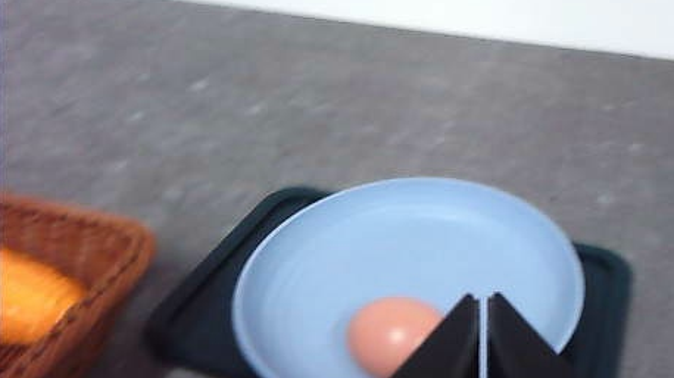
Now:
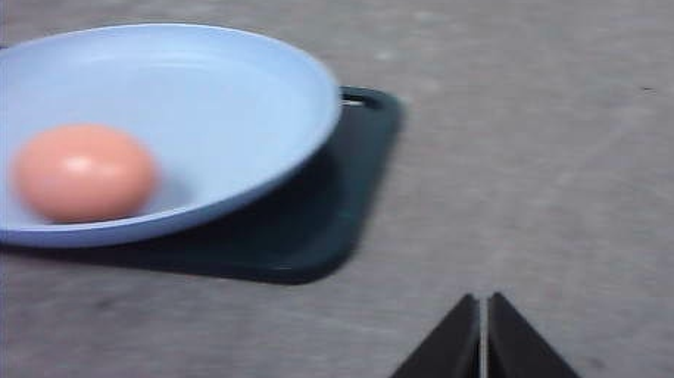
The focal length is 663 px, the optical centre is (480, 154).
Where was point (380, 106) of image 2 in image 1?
[610, 266]
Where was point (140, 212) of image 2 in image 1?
hidden
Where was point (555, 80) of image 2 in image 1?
out of view
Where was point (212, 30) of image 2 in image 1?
[466, 186]
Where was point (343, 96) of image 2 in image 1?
[576, 253]
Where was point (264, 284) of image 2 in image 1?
out of view
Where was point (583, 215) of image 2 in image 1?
out of view
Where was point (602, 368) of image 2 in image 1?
out of view
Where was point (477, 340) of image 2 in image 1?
on the gripper
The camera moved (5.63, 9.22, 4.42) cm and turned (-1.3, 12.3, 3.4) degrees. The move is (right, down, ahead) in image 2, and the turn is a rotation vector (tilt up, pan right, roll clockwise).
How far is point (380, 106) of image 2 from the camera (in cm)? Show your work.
Match in image 1: (610, 266)
Lens distortion: small
Corrected for the turn = (610, 266) rotated by (1.3, -12.3, -3.4) degrees = (472, 245)
Shift in y = 245 − 106 = 139 px
Pixels from centre = 245 − 154 = 91 px
Depth = (focal length × move down − pixels from centre × move ahead) / shift = (663 × 9.22 − 91 × 4.42) / 139 = (6112.86 − 402.22) / 139 = 5710.64 / 139 = 41.1 cm
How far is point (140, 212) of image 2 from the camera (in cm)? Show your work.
Match in image 1: hidden, so can't triangulate
Estimated depth ≈ 29.4 cm
